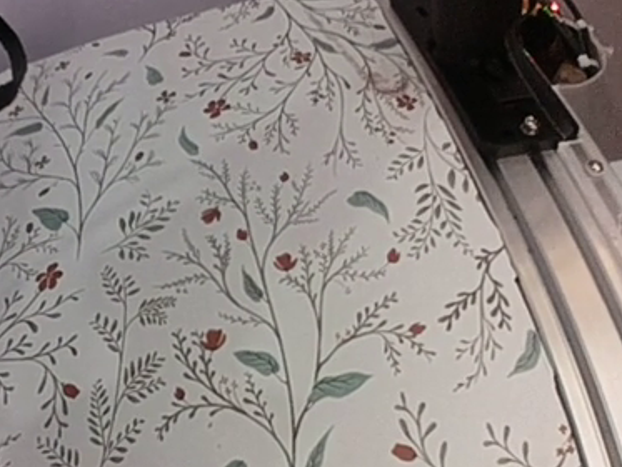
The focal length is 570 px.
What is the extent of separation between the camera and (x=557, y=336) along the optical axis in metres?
0.259

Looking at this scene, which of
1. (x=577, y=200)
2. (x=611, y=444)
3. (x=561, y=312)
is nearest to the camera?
(x=611, y=444)

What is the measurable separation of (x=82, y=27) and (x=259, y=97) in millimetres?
240

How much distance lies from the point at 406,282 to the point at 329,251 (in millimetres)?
45

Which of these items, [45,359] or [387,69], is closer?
[45,359]

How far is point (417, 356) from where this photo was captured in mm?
261

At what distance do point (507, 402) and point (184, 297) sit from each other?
6.75 inches

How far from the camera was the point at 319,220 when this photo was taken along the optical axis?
0.316m

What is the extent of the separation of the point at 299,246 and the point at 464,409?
123mm

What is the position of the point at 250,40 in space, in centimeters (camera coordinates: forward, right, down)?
(43.7, -4.5, -15.4)

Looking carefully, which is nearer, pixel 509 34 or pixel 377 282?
pixel 377 282

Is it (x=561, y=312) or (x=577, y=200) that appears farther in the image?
(x=577, y=200)

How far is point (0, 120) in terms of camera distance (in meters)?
0.424

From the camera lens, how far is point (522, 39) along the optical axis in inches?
13.64

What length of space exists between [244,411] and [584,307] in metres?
0.176

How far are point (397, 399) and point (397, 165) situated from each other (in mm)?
144

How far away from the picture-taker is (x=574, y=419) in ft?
0.763

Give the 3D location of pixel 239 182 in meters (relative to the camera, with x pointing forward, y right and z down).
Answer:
(0.341, -0.043, -0.031)

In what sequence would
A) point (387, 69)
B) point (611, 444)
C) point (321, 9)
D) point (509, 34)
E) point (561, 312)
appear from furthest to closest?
1. point (321, 9)
2. point (387, 69)
3. point (509, 34)
4. point (561, 312)
5. point (611, 444)

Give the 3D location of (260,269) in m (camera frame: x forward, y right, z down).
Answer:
(0.301, -0.027, 0.019)

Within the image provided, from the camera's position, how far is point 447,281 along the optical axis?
0.932 feet

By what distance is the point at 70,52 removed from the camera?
1.552ft

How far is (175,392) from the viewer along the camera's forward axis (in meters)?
0.261
